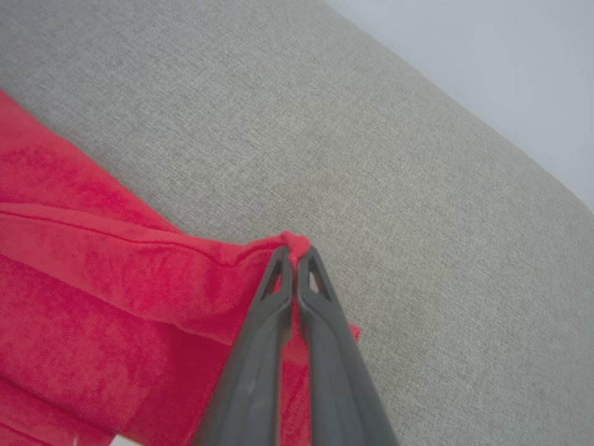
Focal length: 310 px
### What is the depth value of point x=358, y=182 (metres)? Leave out the unit.
0.213

### Tell me the distance from the camera to point x=377, y=271. Use metres. Leave out the unit.
0.191

### Give me the direct distance from point x=447, y=159 to point x=58, y=387. Use metres. Leave out the unit.
0.296

### Which one is closer to the lens, point x=58, y=387 or point x=442, y=232, in this image?
point x=58, y=387

### Nearer to camera: point x=131, y=350, or point x=447, y=159?
point x=131, y=350

### Next, the distance between point x=377, y=271 and point x=442, y=232. Use metres. Leave out the unit.
0.070

